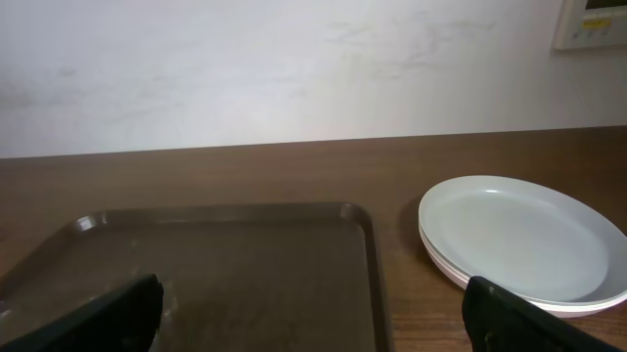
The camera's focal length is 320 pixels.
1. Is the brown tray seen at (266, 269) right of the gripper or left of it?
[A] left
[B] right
A
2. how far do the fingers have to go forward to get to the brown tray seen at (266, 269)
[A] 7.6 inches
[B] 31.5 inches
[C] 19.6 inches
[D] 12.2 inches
A
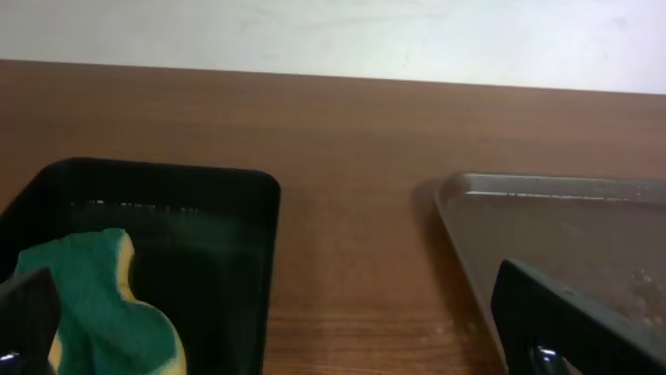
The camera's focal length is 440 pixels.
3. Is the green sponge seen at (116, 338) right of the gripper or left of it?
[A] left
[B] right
A
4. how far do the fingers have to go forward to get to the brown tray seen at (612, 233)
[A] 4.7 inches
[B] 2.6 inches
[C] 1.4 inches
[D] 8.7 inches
D
